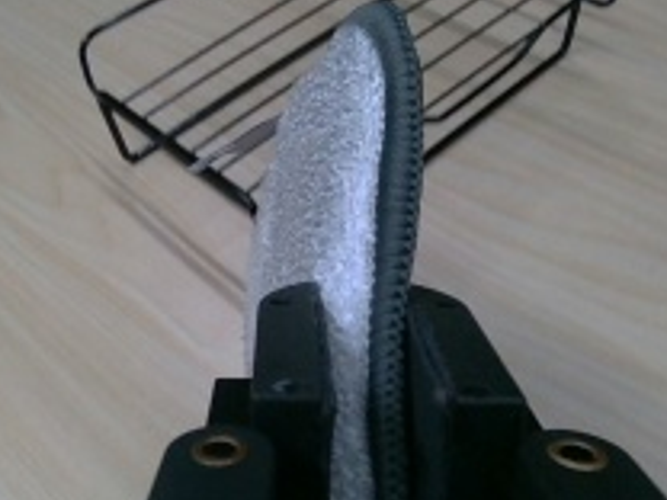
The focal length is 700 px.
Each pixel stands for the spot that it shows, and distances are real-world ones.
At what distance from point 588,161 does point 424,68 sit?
95 millimetres

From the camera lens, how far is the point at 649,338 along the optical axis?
9.79 inches

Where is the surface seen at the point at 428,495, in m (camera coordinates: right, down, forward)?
(0.011, 0.028, 0.080)

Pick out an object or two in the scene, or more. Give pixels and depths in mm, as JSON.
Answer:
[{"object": "insole", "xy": [335, 177], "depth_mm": 118}]

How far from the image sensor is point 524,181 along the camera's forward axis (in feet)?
0.989

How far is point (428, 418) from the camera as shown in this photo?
0.262 ft

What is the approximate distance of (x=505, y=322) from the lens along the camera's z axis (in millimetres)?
257

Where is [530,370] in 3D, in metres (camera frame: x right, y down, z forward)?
(0.068, 0.042, 0.244)

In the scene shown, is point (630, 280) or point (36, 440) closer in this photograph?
point (36, 440)

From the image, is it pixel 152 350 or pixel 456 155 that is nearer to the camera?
pixel 152 350

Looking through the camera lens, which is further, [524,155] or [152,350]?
[524,155]

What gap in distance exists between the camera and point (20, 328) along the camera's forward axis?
27.2cm

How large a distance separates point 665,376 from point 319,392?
7.89 inches

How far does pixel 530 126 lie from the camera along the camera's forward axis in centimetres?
32.4

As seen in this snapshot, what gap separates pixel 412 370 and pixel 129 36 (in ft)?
1.185

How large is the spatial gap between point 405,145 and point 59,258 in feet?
0.745

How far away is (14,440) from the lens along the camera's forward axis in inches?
9.45

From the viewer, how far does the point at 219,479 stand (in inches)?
2.50
